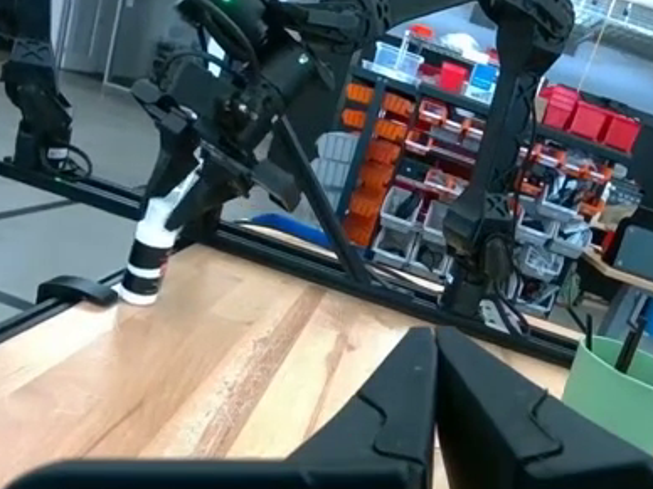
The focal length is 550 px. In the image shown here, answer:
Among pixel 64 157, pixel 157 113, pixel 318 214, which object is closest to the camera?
pixel 157 113

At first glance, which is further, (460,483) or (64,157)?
(64,157)

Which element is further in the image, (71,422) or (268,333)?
(268,333)

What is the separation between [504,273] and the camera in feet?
2.191

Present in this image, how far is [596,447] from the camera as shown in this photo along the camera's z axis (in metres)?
0.057

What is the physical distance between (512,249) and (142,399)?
0.472 m

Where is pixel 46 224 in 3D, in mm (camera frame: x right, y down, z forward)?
(-1373, -97, 2830)

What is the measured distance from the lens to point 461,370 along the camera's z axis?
0.082 meters

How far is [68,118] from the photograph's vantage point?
29.33 inches

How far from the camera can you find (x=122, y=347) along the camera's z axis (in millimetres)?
448

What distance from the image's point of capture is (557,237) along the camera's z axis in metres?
2.044

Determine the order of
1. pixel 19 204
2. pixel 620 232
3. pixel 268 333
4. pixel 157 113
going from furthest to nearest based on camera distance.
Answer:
pixel 19 204, pixel 620 232, pixel 268 333, pixel 157 113

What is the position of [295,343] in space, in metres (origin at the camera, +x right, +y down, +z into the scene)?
(-0.029, 0.097, 0.535)

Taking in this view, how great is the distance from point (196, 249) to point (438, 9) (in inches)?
15.65

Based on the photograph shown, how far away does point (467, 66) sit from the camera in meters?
2.200

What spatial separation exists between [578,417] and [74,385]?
0.387 m

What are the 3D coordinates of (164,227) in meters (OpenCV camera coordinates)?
(-0.142, -0.015, 0.501)

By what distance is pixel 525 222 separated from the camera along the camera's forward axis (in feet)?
6.969

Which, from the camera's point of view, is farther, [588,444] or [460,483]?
[460,483]

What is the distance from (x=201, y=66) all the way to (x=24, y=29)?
14.69 inches

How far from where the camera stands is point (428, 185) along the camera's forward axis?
2346 mm

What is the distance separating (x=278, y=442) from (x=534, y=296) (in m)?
1.992

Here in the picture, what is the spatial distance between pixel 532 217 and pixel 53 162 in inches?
70.80
